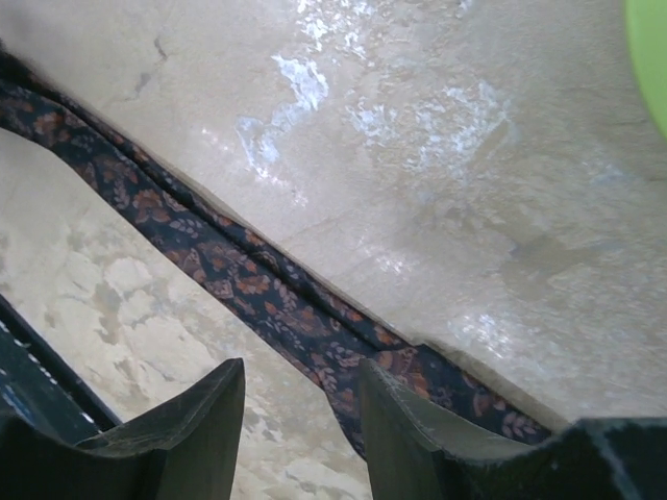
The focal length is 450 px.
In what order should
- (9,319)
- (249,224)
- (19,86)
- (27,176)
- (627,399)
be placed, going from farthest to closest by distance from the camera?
1. (9,319)
2. (27,176)
3. (19,86)
4. (249,224)
5. (627,399)

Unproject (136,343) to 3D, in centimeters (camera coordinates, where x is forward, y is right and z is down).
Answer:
(30.5, -13.8, 6.5)

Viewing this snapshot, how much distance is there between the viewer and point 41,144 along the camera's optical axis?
276mm

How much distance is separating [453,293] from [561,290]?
4.3cm

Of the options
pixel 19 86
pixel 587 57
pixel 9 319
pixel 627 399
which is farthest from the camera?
pixel 9 319

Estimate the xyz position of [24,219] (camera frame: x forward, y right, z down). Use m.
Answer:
(0.321, -0.231, -0.023)

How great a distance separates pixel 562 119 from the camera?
0.178 m

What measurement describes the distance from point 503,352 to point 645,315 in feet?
0.183

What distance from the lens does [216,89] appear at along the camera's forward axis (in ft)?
0.761

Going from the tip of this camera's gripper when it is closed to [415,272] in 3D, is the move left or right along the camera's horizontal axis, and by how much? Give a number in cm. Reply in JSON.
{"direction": "right", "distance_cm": 5.0}

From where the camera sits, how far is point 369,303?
22.8 cm

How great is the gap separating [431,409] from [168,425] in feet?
0.177

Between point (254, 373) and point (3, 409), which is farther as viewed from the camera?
point (3, 409)

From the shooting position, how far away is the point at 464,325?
21.2cm

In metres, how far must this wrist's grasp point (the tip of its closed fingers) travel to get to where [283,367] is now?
0.119

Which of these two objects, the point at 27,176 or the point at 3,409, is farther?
the point at 3,409

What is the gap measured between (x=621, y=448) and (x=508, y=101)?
6.81 inches

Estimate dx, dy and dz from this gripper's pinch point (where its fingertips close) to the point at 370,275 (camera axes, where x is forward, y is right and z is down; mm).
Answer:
(79, 29, -25)

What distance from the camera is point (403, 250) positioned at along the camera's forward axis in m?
0.214

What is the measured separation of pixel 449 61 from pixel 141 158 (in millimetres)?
175

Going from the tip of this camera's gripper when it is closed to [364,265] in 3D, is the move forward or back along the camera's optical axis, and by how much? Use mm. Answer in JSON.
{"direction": "forward", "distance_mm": 79}

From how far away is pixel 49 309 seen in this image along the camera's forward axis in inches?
13.21

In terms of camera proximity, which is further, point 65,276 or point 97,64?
point 65,276

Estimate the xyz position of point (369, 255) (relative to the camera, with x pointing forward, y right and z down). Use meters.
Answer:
(0.222, 0.017, 0.003)

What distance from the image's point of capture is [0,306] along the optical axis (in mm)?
367

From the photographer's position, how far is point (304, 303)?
0.232 metres

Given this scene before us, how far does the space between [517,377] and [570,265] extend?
0.186ft
